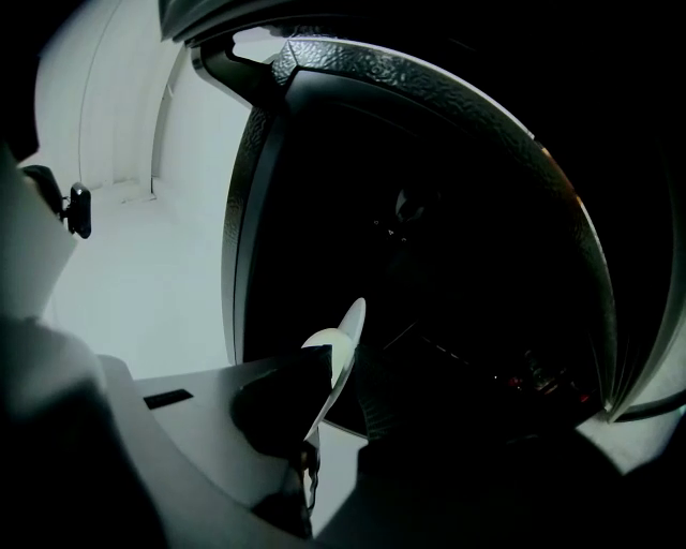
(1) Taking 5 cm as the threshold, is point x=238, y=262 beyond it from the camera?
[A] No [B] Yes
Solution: B
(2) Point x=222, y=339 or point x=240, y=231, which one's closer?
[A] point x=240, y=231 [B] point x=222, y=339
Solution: A
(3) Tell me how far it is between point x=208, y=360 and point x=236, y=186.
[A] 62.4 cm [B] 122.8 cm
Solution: A
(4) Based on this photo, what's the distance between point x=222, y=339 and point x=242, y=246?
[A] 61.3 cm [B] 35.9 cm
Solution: A
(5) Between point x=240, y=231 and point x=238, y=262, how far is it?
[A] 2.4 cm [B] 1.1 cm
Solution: A
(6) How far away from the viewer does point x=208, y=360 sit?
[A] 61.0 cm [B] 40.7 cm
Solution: B
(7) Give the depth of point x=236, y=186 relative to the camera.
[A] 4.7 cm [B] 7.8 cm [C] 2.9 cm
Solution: B
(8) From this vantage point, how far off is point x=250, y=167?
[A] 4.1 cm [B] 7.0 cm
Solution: B
